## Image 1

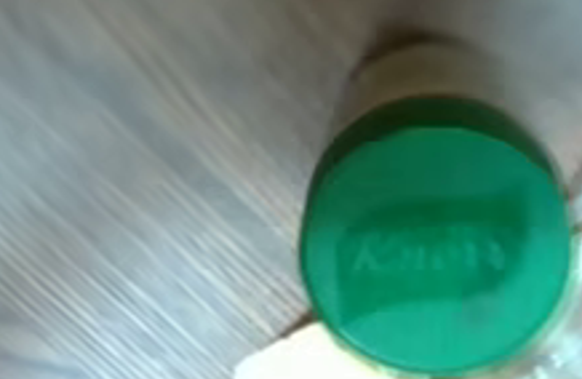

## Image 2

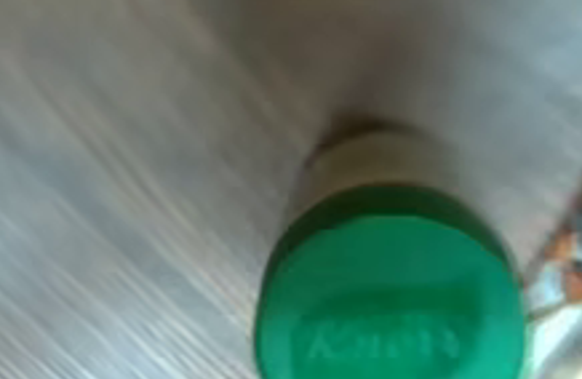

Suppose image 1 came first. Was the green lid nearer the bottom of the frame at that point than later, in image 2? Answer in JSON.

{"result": "no"}

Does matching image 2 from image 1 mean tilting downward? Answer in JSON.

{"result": "no"}

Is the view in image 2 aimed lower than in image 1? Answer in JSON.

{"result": "no"}

